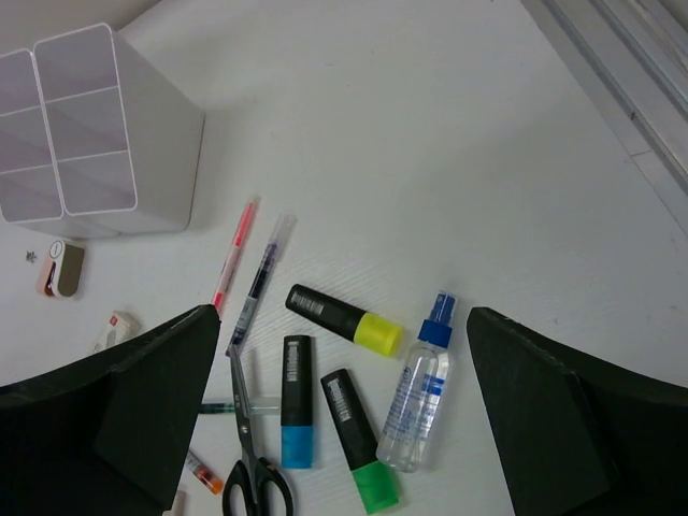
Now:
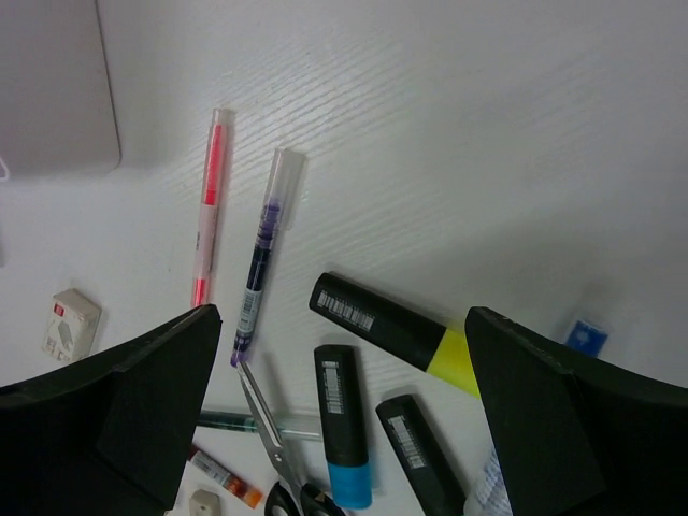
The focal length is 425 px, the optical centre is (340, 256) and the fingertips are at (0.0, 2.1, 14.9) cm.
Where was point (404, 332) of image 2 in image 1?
[340, 310]
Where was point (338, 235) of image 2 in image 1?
[310, 262]
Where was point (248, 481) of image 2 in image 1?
[215, 468]
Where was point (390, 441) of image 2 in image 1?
[327, 401]
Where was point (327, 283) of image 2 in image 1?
[298, 288]
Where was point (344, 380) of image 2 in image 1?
[301, 358]
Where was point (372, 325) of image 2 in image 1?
[322, 310]
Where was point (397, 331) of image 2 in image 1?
[336, 311]
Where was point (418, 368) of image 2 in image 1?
[348, 339]
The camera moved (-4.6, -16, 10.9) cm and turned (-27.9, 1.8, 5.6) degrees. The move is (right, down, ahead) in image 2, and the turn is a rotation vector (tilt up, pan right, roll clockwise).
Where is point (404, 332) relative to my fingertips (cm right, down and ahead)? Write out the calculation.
Match in image 1: (340, 310)
Lens distortion: small
Corrected for the turn = (340, 310) rotated by (27.9, -1.8, -5.6) degrees = (321, 96)
Disparity in y = 96 - 332 = -236 px
Pixels from centre = 96 - 256 = -160 px
Depth = (focal length · move down - pixels from centre · move ahead) / disparity = (425 · (-16) - (-160) · 10.9) / (-236) = (-6800 - (-1744)) / (-236) = -5056 / (-236) = 21.4 cm
Right of the camera = (x - centre x) · depth / focal length = (404 - 340) · 21.4 / 425 = 3.2 cm
Down from the camera = (y - centre y) · depth / focal length = (332 - 256) · 21.4 / 425 = 3.8 cm
From the fingertips = (right, down, depth) - fingertips = (3.2, 3.8, 21.4) - (0.0, 2.1, 14.9) = (3.2, 1.7, 6.5) cm
Between the fingers? no
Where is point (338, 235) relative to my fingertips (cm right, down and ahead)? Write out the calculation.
Match in image 1: (310, 262)
Lens distortion: small
Corrected for the turn = (310, 262) rotated by (27.9, -1.8, -5.6) degrees = (281, 43)
Disparity in y = 43 - 235 = -192 px
Pixels from centre = 43 - 256 = -213 px
Depth = (focal length · move down - pixels from centre · move ahead) / disparity = (425 · (-16) - (-213) · 10.9) / (-192) = (-6800 - (-2321.7)) / (-192) = -4478.3 / (-192) = 23.3 cm
Right of the camera = (x - centre x) · depth / focal length = (338 - 340) · 23.3 / 425 = -0.1 cm
Down from the camera = (y - centre y) · depth / focal length = (235 - 256) · 23.3 / 425 = -1.2 cm
From the fingertips = (right, down, depth) - fingertips = (-0.1, -1.2, 23.3) - (0.0, 2.1, 14.9) = (-0.1, -3.3, 8.4) cm
Between the fingers? no
